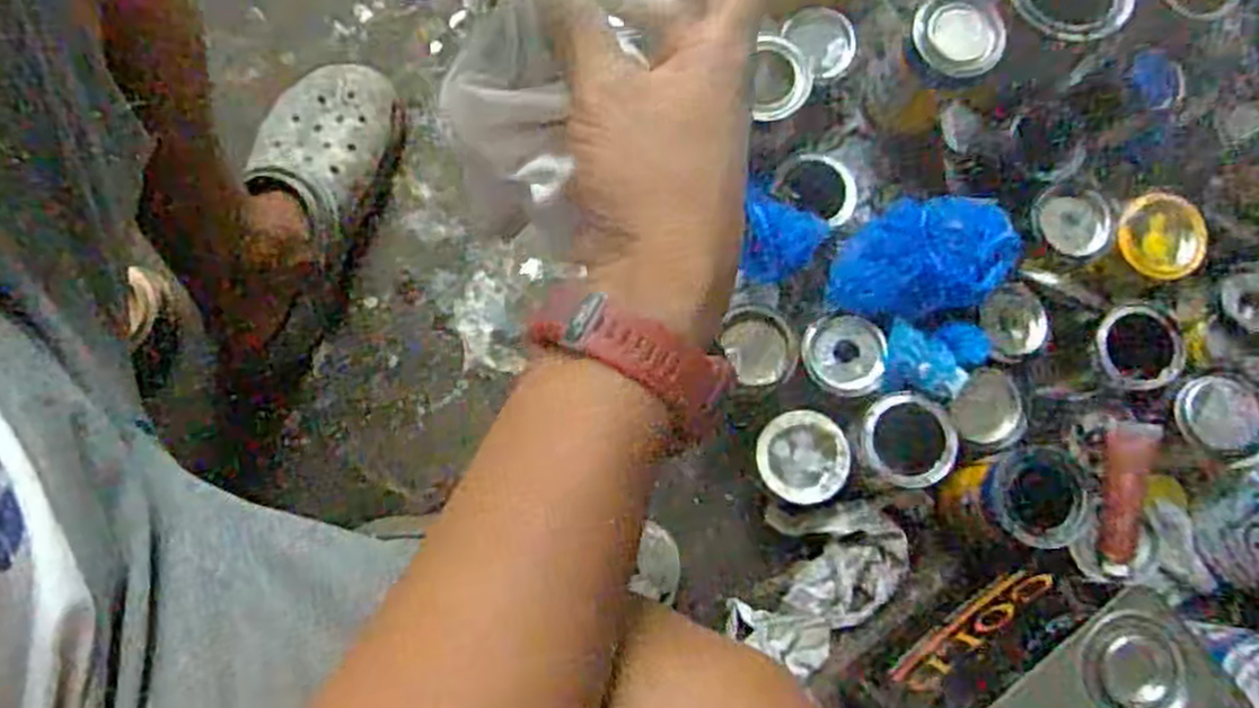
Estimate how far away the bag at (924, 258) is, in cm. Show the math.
Endpoints: (833, 260), (1017, 260)
Actual size: about 15.1 cm
Size in pixels = 1017 - 833 = 184 px
Focal length: about 870 px
Distance = focal length * actual size / size in pixels = 870 * 15.1 / 184 = 71.4 cm
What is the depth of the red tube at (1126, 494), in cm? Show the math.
Endpoints: (1136, 422), (1106, 562)
Actual size: about 11.1 cm
Size in pixels = sqrt((1136 - 1106)^2 + (562 - 422)^2) = 143 px
Distance = focal length * actual size / size in pixels = 870 * 11.1 / 143 = 67.5 cm
